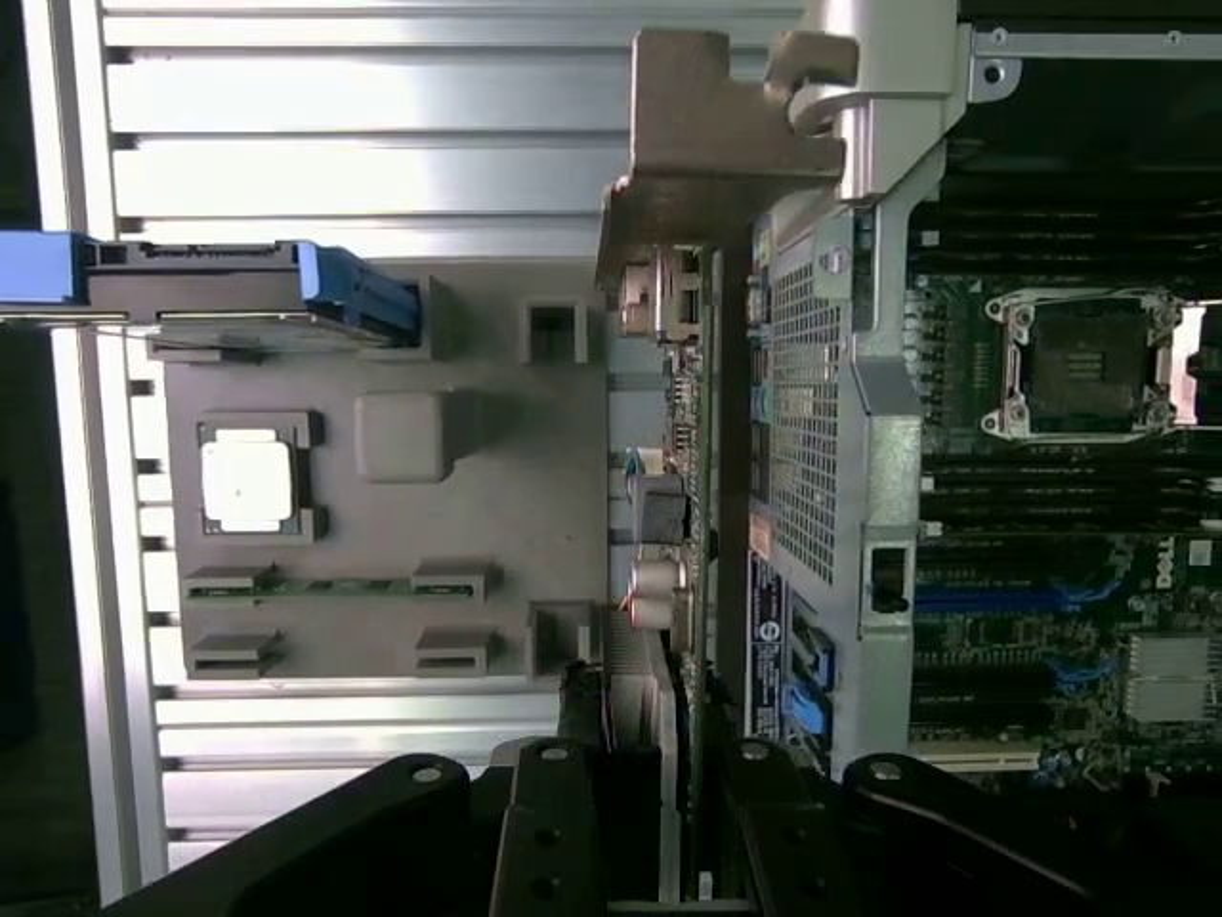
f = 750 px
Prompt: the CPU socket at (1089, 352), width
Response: ~8.1cm

